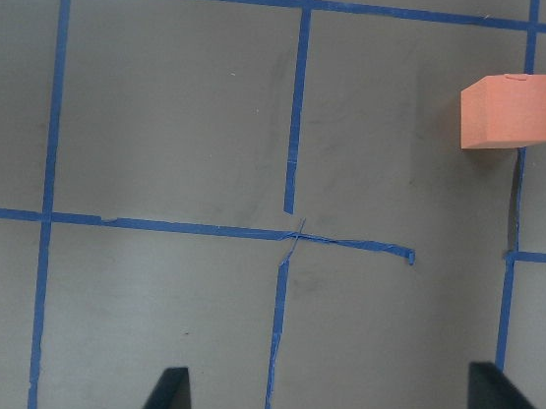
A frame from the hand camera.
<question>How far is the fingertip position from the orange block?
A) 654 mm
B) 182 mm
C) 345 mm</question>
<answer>C</answer>
